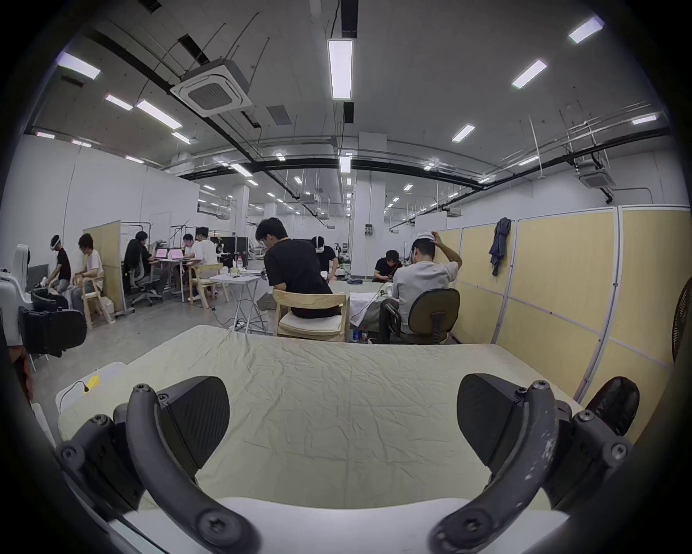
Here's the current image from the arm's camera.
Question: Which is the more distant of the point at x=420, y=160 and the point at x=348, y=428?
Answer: The point at x=420, y=160

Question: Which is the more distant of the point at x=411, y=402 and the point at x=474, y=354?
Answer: The point at x=474, y=354

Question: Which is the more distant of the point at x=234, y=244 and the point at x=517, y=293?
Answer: The point at x=234, y=244

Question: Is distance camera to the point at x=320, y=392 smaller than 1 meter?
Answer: Yes

